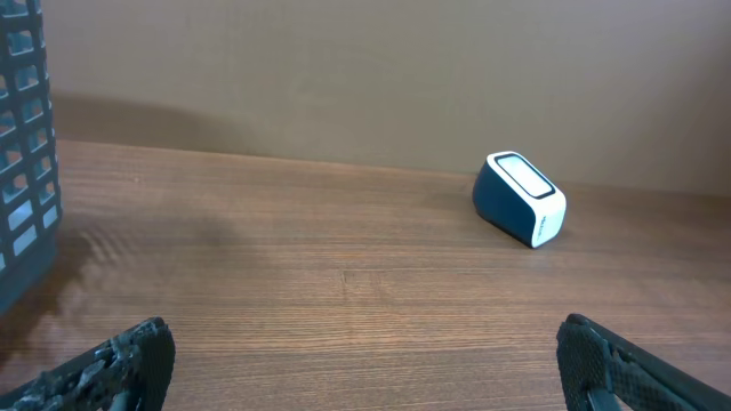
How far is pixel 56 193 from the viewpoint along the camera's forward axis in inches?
12.06

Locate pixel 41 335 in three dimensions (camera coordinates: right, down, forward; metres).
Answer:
(-0.233, 0.093, 0.264)

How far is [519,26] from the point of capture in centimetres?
55.9

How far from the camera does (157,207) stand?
425mm

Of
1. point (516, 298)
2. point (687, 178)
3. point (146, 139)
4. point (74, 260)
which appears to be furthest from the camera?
point (687, 178)

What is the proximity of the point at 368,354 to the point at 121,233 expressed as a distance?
0.913ft

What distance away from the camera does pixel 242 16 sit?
49.3 cm

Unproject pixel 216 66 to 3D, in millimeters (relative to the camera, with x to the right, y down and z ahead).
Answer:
(-212, -197, 520)

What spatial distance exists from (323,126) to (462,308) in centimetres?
36.1

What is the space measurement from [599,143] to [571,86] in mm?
145

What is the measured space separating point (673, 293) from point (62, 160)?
2.599ft

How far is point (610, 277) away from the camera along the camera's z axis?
0.460m

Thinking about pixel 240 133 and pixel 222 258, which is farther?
pixel 240 133

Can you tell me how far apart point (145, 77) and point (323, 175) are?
28.3cm

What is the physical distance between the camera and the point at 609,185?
2.486 feet

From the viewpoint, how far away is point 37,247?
0.291 m

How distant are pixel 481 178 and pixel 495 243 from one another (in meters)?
0.093

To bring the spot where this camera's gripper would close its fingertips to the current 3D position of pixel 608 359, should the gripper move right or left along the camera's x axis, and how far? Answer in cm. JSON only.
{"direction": "right", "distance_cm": 5.0}

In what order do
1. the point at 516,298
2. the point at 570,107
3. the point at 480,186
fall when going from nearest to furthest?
1. the point at 516,298
2. the point at 480,186
3. the point at 570,107

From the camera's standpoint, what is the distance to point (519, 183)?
0.484 metres

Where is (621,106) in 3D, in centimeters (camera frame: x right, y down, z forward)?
(46.2, -18.0, 66.4)

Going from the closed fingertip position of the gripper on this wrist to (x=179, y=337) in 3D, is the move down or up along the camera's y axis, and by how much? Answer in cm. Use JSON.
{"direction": "down", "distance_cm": 6.7}

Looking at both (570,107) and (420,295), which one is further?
(570,107)

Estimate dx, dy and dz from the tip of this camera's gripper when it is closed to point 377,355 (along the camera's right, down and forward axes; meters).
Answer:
(0.010, 0.087, 0.204)

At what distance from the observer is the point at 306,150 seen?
609 millimetres

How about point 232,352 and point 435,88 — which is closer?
point 232,352

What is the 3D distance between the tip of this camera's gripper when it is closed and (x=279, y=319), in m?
0.240
